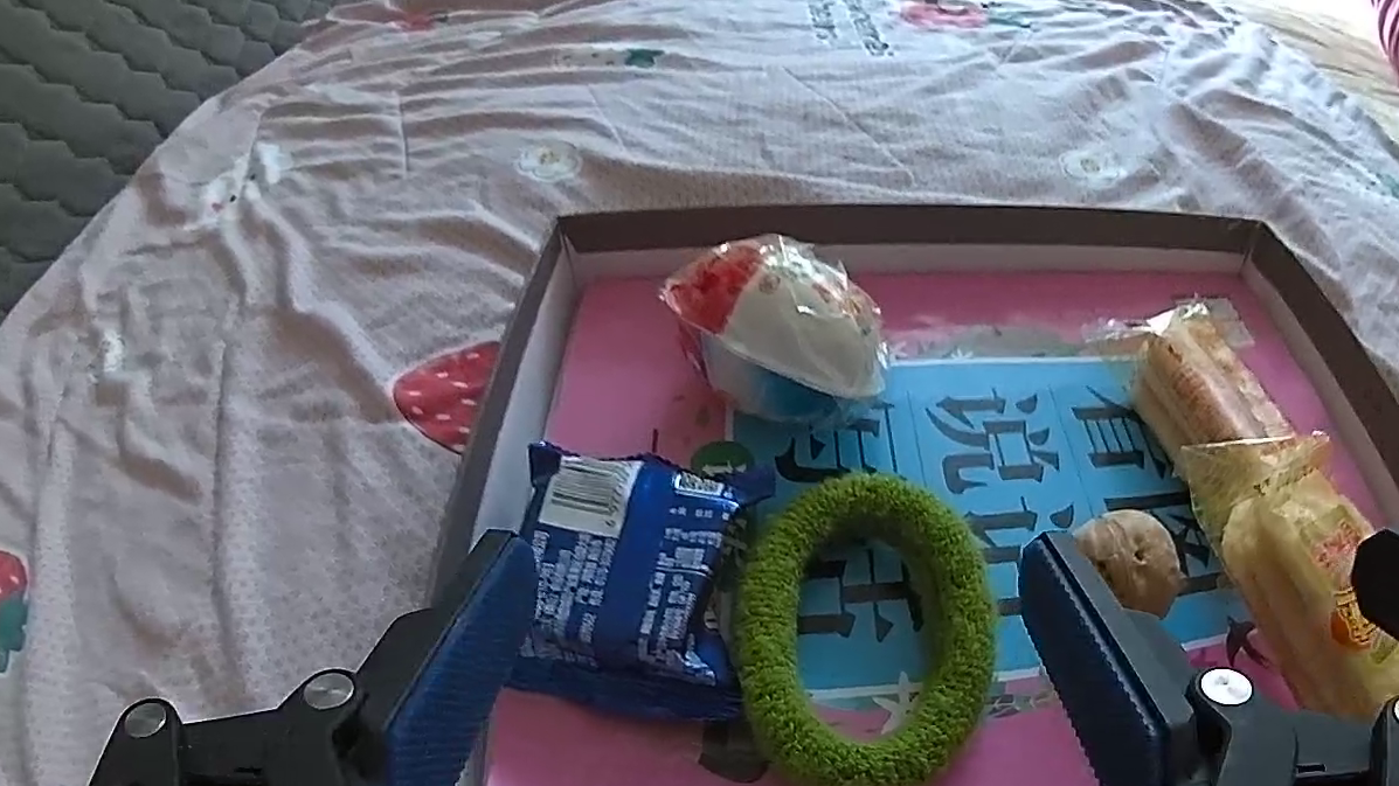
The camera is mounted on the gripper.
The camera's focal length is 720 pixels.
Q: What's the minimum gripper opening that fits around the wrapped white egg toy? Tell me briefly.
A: Just about 51 millimetres.
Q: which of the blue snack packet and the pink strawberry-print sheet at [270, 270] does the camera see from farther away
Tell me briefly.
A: It would be the pink strawberry-print sheet.
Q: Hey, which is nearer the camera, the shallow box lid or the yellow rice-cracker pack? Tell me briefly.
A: The yellow rice-cracker pack, I think.
